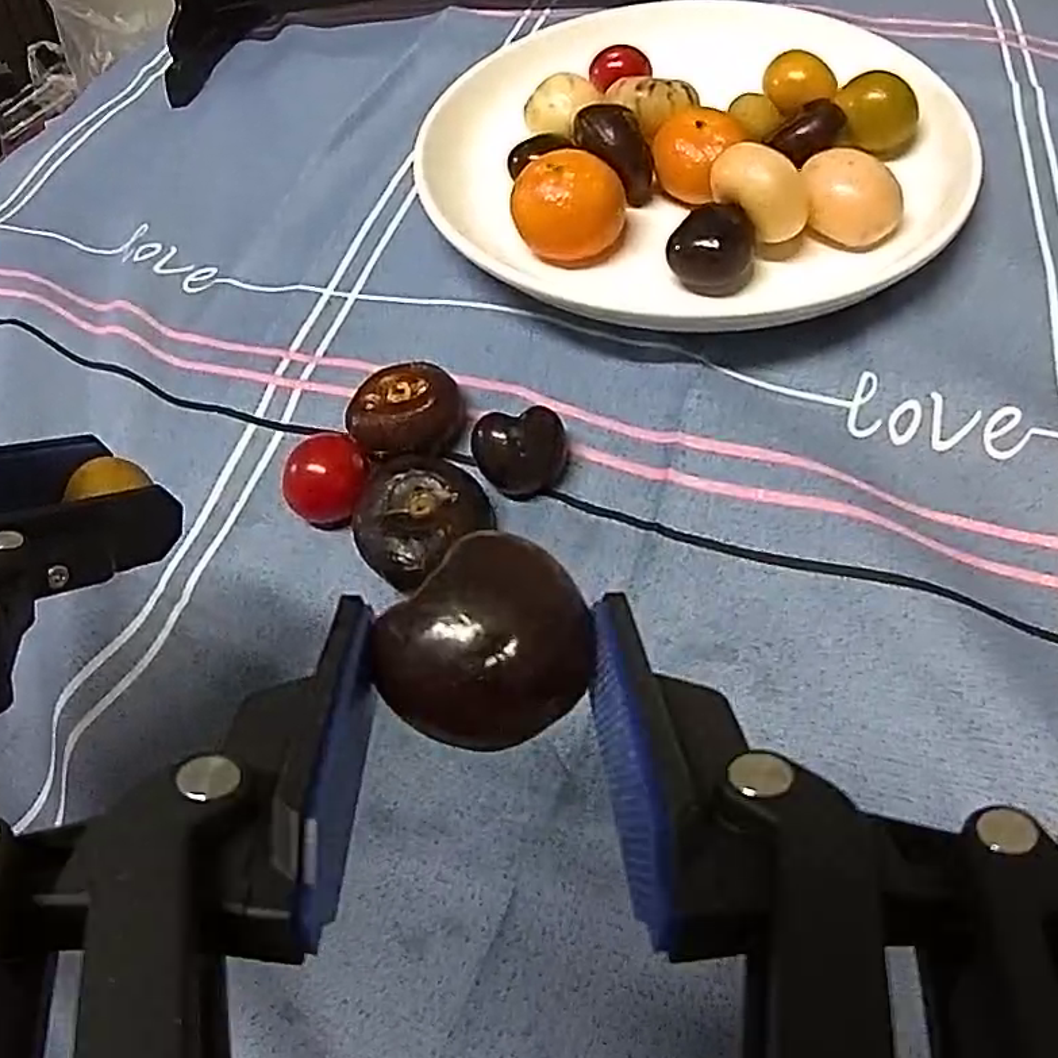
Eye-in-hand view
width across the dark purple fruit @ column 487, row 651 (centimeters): 3
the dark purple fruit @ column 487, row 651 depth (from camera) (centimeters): 11
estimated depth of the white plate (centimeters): 41
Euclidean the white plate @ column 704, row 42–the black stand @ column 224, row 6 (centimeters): 37
